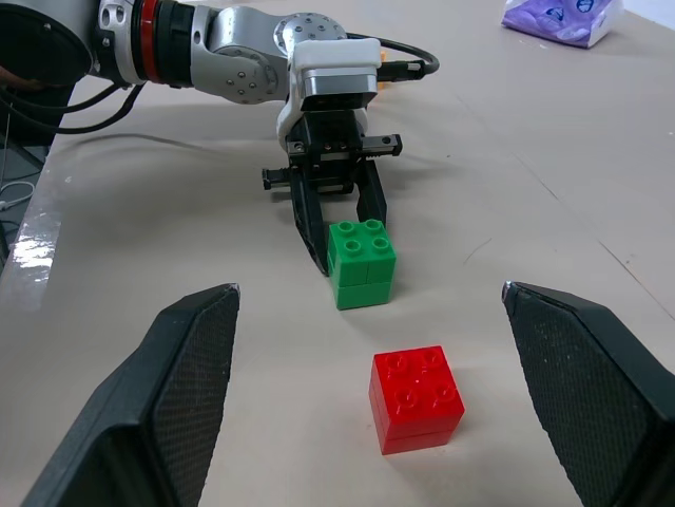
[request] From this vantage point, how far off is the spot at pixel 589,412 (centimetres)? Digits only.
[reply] 7.0
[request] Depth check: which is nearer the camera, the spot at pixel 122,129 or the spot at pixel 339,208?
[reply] spot at pixel 339,208
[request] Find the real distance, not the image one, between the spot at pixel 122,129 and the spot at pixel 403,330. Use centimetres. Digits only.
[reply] 30.6
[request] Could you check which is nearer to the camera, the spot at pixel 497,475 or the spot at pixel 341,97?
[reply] spot at pixel 497,475
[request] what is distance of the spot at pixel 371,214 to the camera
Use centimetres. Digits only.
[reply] 26.7
